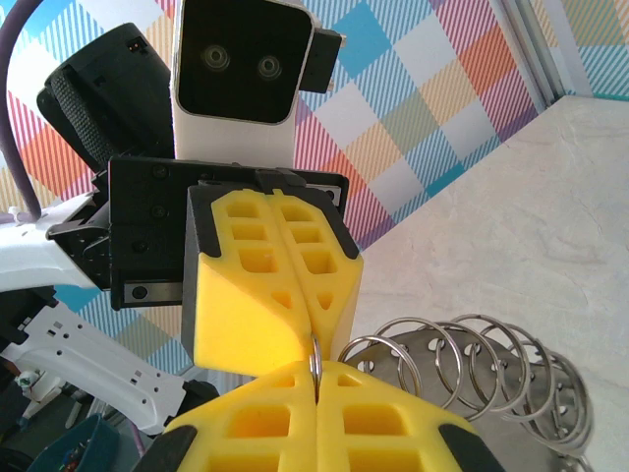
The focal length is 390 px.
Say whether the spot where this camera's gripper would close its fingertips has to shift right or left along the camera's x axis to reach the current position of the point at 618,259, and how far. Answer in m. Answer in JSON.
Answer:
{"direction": "right", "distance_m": 0.331}

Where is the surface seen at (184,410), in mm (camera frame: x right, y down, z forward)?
(-159, 219, 486)

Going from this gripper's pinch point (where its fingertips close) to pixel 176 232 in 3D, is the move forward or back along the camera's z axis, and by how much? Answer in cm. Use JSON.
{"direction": "forward", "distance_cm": 5.7}

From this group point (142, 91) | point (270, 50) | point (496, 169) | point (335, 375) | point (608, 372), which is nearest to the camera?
point (335, 375)

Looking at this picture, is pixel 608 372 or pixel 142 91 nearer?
pixel 142 91

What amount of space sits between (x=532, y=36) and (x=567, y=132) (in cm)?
19.3

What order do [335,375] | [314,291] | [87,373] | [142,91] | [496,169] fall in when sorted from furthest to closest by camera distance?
[496,169], [87,373], [142,91], [314,291], [335,375]

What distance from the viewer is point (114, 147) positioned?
201 millimetres

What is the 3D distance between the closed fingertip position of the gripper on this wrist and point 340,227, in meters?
0.055

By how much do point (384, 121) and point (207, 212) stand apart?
650 mm

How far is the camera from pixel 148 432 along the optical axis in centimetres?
45.9

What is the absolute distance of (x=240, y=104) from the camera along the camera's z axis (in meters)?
0.139

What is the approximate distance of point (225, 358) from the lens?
4.09 inches

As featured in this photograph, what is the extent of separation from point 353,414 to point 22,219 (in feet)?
1.136

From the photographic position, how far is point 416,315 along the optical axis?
21.30 inches

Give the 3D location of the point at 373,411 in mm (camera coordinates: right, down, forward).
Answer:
(12, 32, 71)

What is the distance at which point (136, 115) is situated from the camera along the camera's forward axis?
0.644ft

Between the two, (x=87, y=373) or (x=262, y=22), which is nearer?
(x=262, y=22)

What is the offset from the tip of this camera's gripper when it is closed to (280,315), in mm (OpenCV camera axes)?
(-9, -16, 2)

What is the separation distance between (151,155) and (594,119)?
664 millimetres

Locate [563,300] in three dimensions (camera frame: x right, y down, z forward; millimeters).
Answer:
(278, 69, 419)

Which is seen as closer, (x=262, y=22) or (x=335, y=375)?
(x=335, y=375)

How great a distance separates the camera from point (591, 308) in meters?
0.394

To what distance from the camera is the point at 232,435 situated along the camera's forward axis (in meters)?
0.067

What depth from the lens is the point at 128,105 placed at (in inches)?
7.65

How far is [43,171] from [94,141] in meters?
0.563

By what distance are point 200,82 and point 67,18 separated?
0.610 meters
